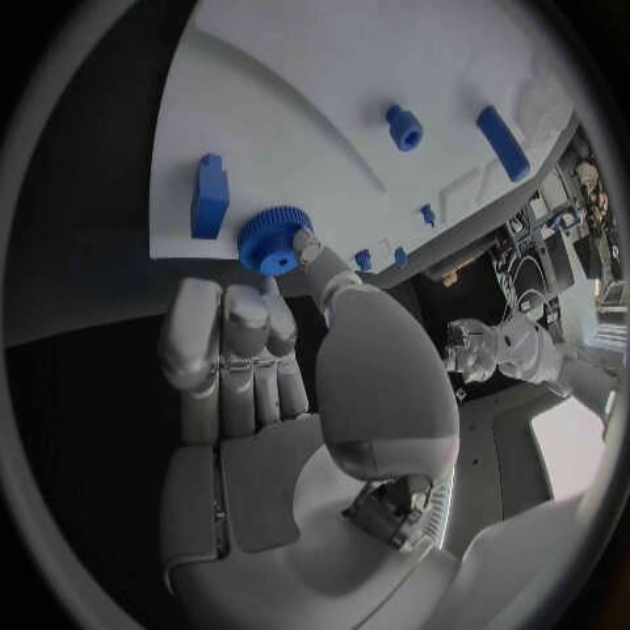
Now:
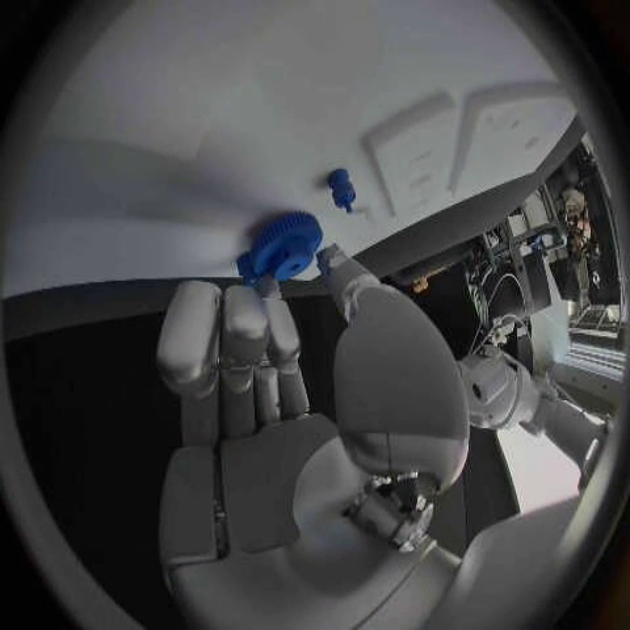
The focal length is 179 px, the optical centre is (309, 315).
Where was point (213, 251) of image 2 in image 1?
[349, 244]
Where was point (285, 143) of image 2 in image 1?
[414, 192]
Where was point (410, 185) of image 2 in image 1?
[456, 204]
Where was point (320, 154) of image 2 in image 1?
[423, 196]
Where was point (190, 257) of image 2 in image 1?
[335, 248]
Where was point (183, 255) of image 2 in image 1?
[333, 245]
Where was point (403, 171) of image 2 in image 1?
[455, 199]
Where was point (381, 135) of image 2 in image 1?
[449, 186]
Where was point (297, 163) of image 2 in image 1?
[414, 200]
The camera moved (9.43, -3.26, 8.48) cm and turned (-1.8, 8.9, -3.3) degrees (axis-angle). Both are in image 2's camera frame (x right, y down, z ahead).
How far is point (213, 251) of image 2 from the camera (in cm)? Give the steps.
Match in image 1: (349, 244)
Lens distortion: too large to triangulate
Depth ~ 12.4 cm
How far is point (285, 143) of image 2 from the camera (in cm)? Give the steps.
Match in image 1: (414, 192)
Lens distortion: too large to triangulate
Depth ~ 6.5 cm
